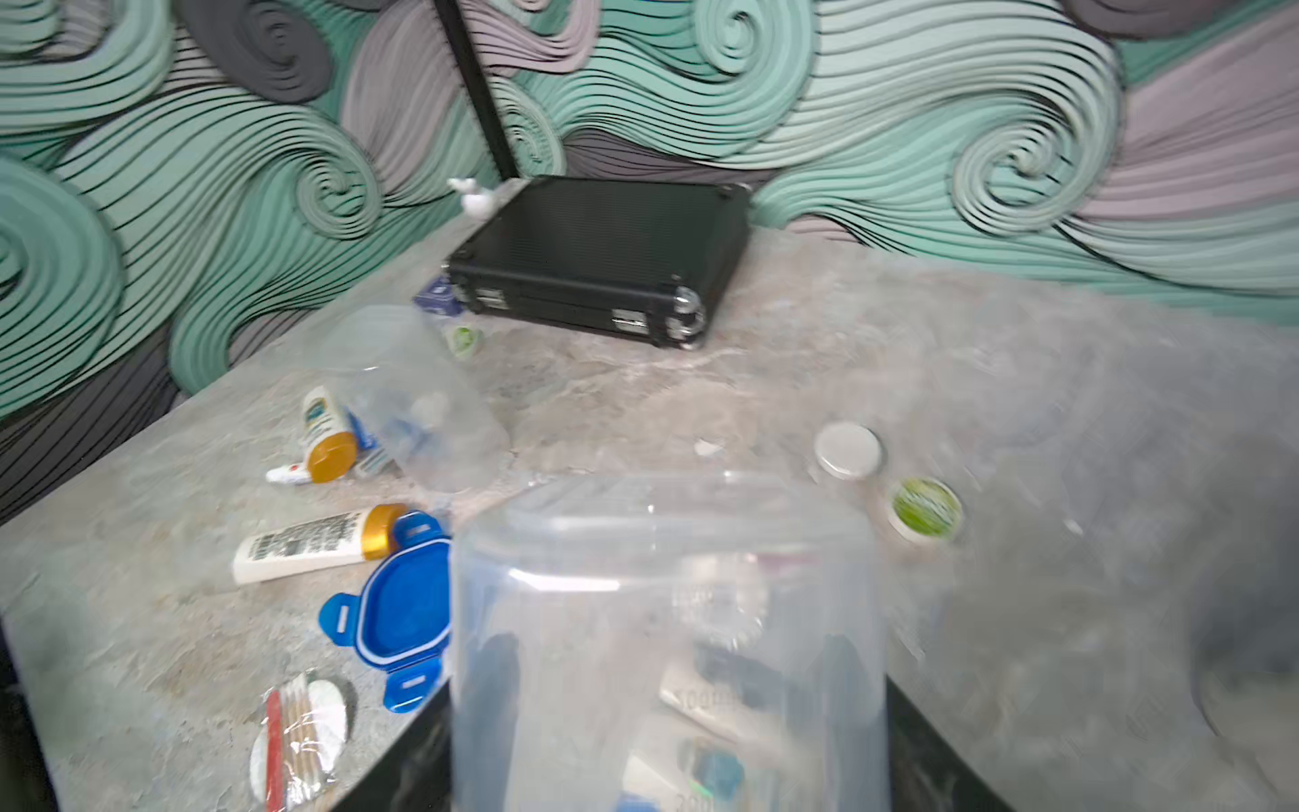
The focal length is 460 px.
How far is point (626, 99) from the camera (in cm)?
60.2
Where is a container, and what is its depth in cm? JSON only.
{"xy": [399, 381], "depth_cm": 30.1}
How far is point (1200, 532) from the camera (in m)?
0.297
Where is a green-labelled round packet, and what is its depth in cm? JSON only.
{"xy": [927, 511], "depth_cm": 32.5}
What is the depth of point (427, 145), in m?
0.693
